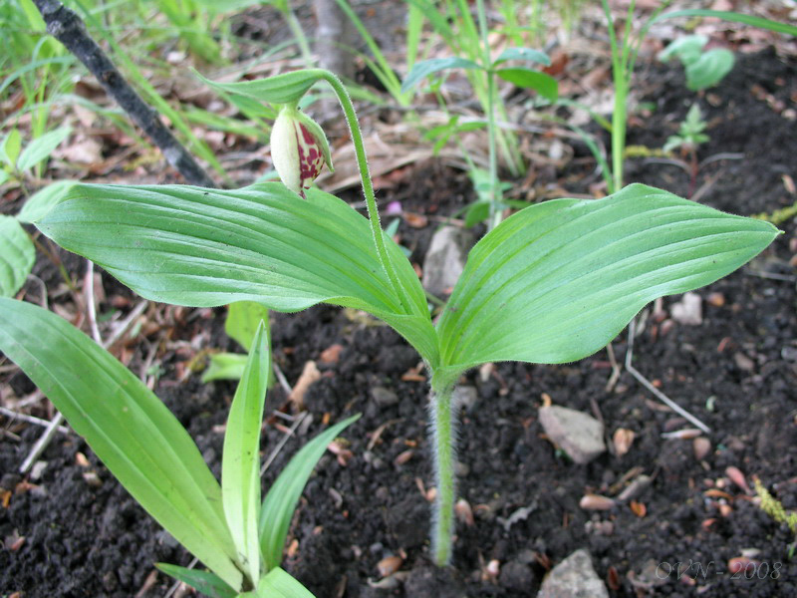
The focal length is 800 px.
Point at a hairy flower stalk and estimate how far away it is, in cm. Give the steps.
Location: (443, 472)
Opposite edges: (441, 566), (443, 389)
Size in the image = √((443 − 441)² + (566 − 389)²) = 177 px
Real size ≈ 5.8 cm
Distance from the camera = focal length × real size / size in the image = 800 × 5.8 / 177 = 26.2 cm
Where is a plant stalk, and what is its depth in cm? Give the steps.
Location: (367, 186)
Opposite edges: (331, 73), (406, 312)
Size in the image = √((406 − 331)² + (312 − 73)²) = 250 px
Real size ≈ 6.6 cm
Distance from the camera = focal length × real size / size in the image = 800 × 6.6 / 250 = 21.1 cm
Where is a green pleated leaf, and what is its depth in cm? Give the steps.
Location: (240, 249)
Opposite edges: (49, 213), (419, 285)
Size in the image = √((419 − 49)² + (285 − 213)²) = 377 px
Real size ≈ 10.2 cm
Distance from the camera = focal length × real size / size in the image = 800 × 10.2 / 377 = 21.6 cm
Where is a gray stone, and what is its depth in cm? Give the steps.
Location: (445, 259)
Opposite edges: (432, 294), (458, 228)
Size in the image = √((458 − 432)² + (294 − 228)²) = 71 px
Real size ≈ 3.3 cm
Distance from the camera = focal length × real size / size in the image = 800 × 3.3 / 71 = 37.2 cm
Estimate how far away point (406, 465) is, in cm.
30.8
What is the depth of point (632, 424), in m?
0.317
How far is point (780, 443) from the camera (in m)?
0.296
